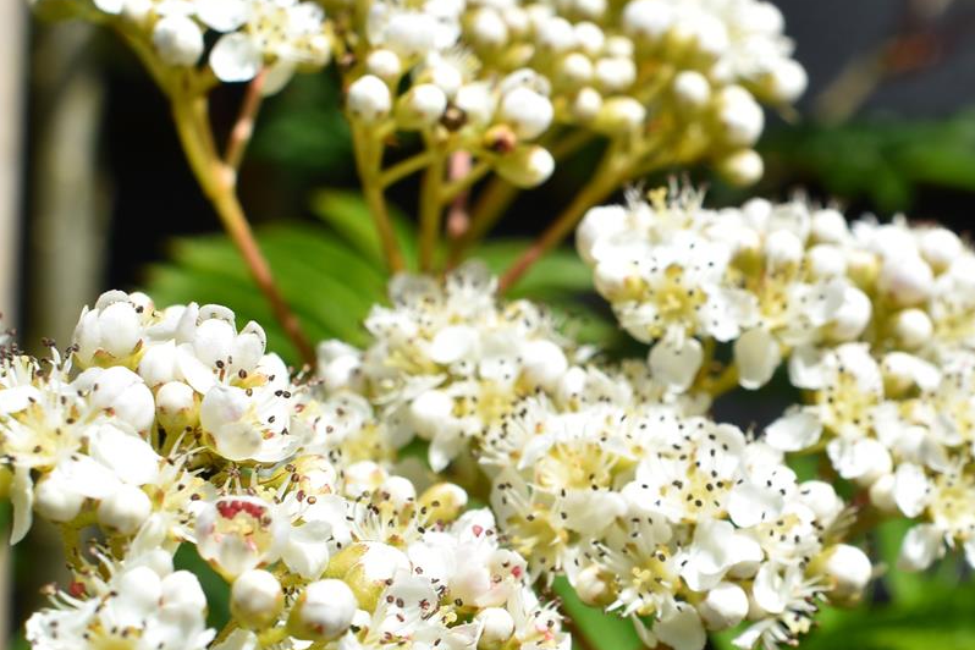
distance camera the out-of-focus flower cluster at (462, 29)
A) 21.8 cm
B) 33.7 cm
C) 80.9 cm
D) 52.2 cm
=> A) 21.8 cm
How far apart are the out-of-focus flower cluster at (462, 29) and the green stem at (232, 208) in real space, point to point?
A) 1.5 cm
B) 2.7 cm
=> B) 2.7 cm
